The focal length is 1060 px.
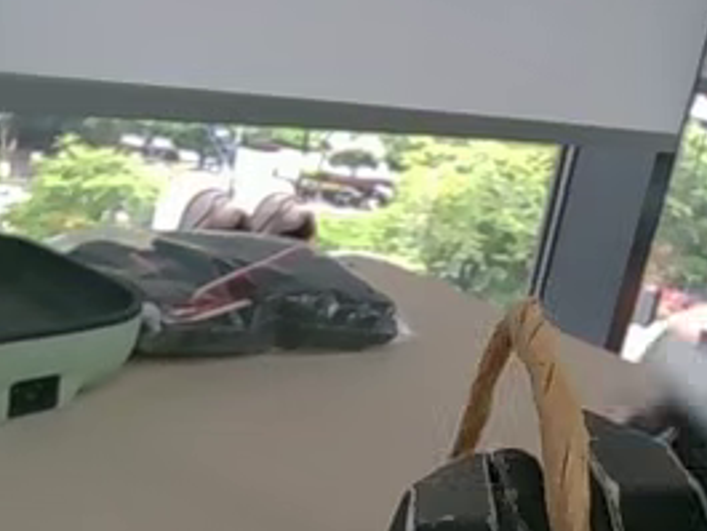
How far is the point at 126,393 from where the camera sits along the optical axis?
58.4cm

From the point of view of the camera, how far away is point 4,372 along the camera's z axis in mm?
512

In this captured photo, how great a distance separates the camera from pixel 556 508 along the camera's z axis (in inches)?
2.78

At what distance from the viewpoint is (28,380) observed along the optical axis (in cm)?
52.5

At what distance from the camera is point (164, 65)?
917 millimetres
